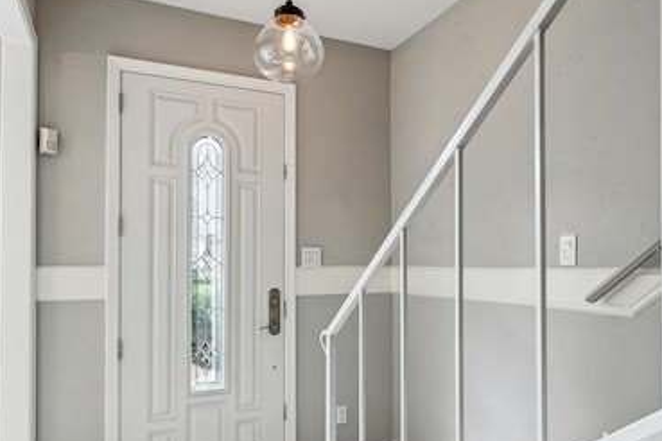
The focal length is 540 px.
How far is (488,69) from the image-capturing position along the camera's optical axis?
2.64 metres

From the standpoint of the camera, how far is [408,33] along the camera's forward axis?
10.7 feet

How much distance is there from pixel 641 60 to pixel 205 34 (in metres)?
2.16

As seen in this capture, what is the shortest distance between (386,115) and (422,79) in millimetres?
362

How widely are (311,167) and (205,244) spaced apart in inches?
30.1

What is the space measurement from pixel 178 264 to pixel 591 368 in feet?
6.70

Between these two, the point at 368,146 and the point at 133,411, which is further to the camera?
the point at 368,146

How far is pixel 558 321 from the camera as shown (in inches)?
81.5

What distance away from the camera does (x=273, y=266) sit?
3046 millimetres

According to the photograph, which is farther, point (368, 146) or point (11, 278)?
point (368, 146)

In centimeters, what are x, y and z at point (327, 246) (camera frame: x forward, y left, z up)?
(320, 1, -16)

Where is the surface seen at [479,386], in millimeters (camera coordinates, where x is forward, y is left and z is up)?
(2490, -726, -808)

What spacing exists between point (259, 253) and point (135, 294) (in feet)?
2.20

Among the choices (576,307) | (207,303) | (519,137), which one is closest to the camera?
(576,307)

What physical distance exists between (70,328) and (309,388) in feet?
4.24

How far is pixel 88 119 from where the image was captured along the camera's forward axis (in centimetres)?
277

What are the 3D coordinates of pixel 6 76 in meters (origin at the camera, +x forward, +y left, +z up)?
(2.55, 1.42, 0.62)

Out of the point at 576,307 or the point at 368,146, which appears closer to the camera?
the point at 576,307

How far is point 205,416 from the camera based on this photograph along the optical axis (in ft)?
9.33

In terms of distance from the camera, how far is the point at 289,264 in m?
3.07

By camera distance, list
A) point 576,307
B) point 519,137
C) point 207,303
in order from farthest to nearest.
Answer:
point 207,303 → point 519,137 → point 576,307

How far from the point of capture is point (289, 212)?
310 cm

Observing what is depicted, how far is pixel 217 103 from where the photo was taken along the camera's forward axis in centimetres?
303
